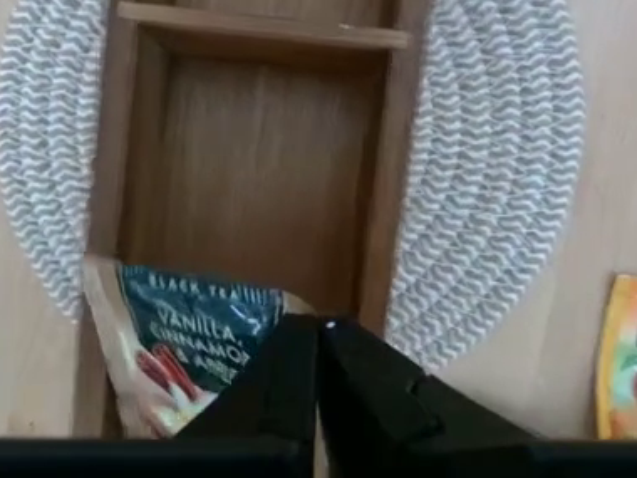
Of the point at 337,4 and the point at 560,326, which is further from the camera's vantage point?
the point at 560,326

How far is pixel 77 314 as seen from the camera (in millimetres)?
193

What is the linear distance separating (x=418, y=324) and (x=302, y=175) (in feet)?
0.226

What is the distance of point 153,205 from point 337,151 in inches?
2.64

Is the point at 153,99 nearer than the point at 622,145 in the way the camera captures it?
Yes

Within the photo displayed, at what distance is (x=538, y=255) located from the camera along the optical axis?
20.3 cm

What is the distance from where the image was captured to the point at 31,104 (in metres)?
0.184

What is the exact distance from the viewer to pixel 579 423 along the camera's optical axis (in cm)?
21.1

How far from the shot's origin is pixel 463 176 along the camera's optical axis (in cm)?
19.8

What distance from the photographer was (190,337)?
0.144 metres

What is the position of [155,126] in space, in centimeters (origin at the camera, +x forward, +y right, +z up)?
(17.6, -5.5, 3.8)

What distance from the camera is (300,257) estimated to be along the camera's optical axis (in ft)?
0.631

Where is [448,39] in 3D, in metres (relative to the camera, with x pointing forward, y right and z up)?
(0.192, 0.044, 0.069)

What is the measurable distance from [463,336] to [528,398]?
3.4cm

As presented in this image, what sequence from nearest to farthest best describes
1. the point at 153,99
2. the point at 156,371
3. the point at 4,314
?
the point at 156,371 → the point at 153,99 → the point at 4,314

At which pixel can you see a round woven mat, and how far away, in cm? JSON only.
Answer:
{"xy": [493, 129], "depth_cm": 19.6}

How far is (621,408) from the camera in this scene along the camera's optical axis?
0.674 ft

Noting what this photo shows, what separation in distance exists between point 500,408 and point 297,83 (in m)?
0.140
